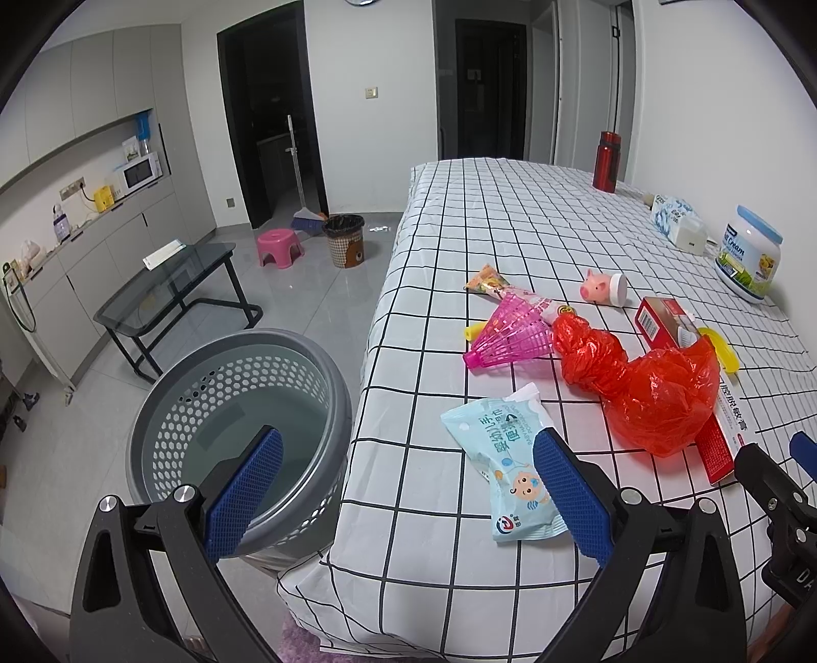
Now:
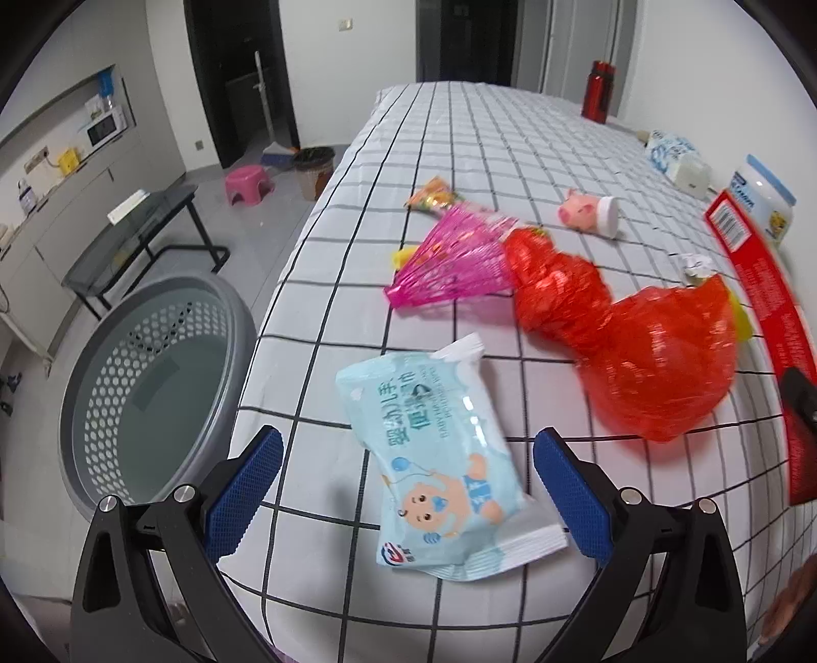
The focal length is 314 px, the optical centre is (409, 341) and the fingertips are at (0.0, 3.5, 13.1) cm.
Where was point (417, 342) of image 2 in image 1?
[489, 393]
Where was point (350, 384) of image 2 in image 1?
[453, 421]
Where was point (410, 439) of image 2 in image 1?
[509, 447]
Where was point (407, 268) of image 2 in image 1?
[480, 340]
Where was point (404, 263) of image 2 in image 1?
[476, 336]
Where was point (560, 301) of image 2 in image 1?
[593, 362]
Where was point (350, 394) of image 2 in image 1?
[458, 427]
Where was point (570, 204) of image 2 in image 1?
[589, 283]
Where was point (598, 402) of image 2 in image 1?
[616, 428]
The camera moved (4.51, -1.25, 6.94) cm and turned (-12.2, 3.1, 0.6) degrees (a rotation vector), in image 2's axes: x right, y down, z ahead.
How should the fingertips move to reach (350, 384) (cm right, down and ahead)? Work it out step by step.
Same point in image 1: (453, 421)
Lens distortion: small
Without the rotation = (453, 421) rotated by (12.2, -3.1, -0.6) degrees = (435, 352)
Shift in x = 435 − 350 = 85 px
Pixels from centre = 435 − 409 = 26 px
Depth = (focal length × move right − pixels from centre × move ahead) ÷ shift = (314 × 4.51 − 26 × 6.94) ÷ 85 = (1416.14 − 180.44) ÷ 85 = 1235.7 ÷ 85 = 14.5 cm
Right of the camera = (x − centre x) × depth ÷ focal length = (350 − 409) × 14.5 ÷ 314 = -2.7 cm
Down from the camera = (y − centre y) × depth ÷ focal length = (384 − 341) × 14.5 ÷ 314 = 2.0 cm
From the fingertips = (right, down, depth) − fingertips = (-2.7, 2.0, 14.5) − (0.0, 3.5, 13.1) = (-2.7, -1.5, 1.4) cm
Between the fingers? no
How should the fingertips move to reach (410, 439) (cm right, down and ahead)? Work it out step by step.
Same point in image 1: (509, 447)
Lens distortion: too large to triangulate
Estimated depth ≈ 11.3 cm
Right of the camera ≈ 0.0 cm
Down from the camera ≈ 3.7 cm
From the fingertips = (right, down, depth) − fingertips = (0.0, 3.7, 11.3) − (0.0, 3.5, 13.1) = (0.0, 0.2, -1.8) cm
Between the fingers? yes
